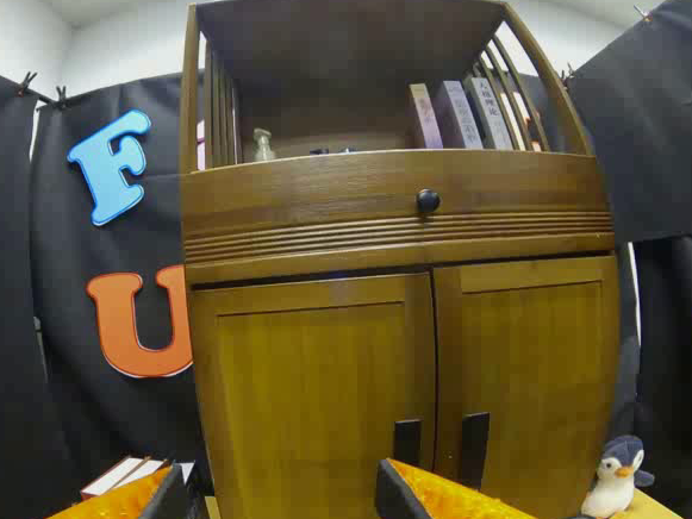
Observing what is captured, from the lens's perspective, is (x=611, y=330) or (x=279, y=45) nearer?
(x=611, y=330)

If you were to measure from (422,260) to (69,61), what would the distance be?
59.16 inches

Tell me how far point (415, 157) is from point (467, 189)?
7.1cm

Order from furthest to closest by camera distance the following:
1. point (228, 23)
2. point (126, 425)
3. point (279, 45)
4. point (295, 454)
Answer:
point (126, 425) → point (279, 45) → point (228, 23) → point (295, 454)

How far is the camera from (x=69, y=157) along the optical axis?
0.804m

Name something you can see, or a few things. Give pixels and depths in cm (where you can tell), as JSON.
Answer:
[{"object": "dark vertical handle", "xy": [407, 443], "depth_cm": 35.6}, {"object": "penguin toy", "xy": [618, 481]}, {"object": "wooden shoe cabinet", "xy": [404, 225], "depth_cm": 40.1}]

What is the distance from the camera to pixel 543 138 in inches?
21.66

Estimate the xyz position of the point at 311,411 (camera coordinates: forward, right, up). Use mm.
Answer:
(375, -33, -183)

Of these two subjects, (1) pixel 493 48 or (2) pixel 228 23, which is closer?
(2) pixel 228 23

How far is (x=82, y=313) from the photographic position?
2.466ft

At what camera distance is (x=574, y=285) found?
400mm

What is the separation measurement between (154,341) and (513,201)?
31.24 inches

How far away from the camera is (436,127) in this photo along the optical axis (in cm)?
63.8

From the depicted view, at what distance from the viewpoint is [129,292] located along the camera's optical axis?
31.02 inches

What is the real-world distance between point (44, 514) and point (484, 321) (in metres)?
1.043

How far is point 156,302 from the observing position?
79.7 cm

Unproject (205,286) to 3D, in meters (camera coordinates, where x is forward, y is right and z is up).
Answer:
(0.378, -0.147, -0.030)

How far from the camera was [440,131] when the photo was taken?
0.686 m
